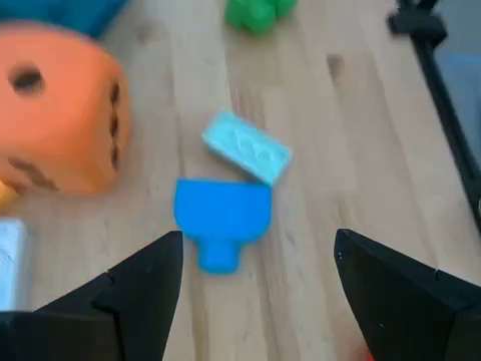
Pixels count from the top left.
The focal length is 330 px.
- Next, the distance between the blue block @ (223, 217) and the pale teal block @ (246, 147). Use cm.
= 6
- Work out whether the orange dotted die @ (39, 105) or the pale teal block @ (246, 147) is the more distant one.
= pale teal block
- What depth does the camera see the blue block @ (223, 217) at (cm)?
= 21
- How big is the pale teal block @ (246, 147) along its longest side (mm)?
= 67
